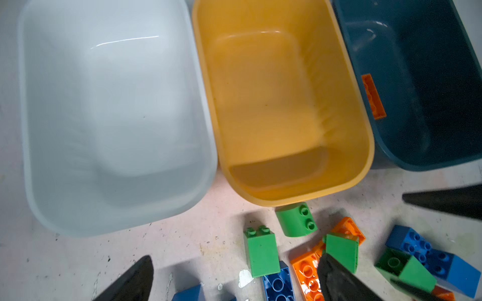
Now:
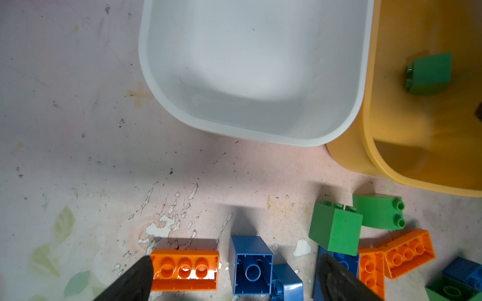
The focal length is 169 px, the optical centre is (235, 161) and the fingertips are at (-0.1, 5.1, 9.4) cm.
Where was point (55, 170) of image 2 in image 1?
[11, 299]
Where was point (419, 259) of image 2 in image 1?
[354, 245]
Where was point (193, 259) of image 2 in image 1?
out of view
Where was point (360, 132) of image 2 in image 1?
[228, 169]
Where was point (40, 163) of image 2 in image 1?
out of view
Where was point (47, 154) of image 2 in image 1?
[2, 288]
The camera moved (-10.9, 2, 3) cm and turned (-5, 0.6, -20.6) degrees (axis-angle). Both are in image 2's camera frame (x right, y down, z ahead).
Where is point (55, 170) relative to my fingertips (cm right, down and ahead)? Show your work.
Match in image 1: (11, 299)
Lens distortion: small
Without the rotation = (11, 299) rotated by (5, -0.6, 20.6) degrees = (-15, 195)
Disparity in x = -15 - 55 = -70 px
Pixels from centre = -15 - 235 = -250 px
Depth = (focal length * move right - pixels from centre * move ahead) / disparity = (169 * (-10.9) - (-250) * 3) / (-70) = (-1842.1 - (-750)) / (-70) = -1092.1 / (-70) = 15.6 cm
Right of the camera: about -16.7 cm
Down from the camera: about 0.7 cm
From the fingertips = (right, down, depth) - fingertips = (-16.7, 0.7, 15.6) - (-0.1, 5.1, 9.4) = (-16.6, -4.4, 6.2) cm
Between the fingers? no
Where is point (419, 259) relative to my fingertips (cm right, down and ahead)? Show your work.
Match in image 1: (354, 245)
Lens distortion: small
Without the rotation = (354, 245) rotated by (5, -0.6, 20.6) degrees = (313, 261)
Disparity in x = 313 - 419 = -106 px
Pixels from centre = 313 - 235 = 78 px
Depth = (focal length * move right - pixels from centre * move ahead) / disparity = (169 * (-10.9) - 78 * 3) / (-106) = (-1842.1 - 234) / (-106) = -2076.1 / (-106) = 19.6 cm
Right of the camera: about 21.4 cm
Down from the camera: about 10.7 cm
From the fingertips = (right, down, depth) - fingertips = (21.4, 10.7, 19.6) - (-0.1, 5.1, 9.4) = (21.5, 5.6, 10.2) cm
Between the fingers? no
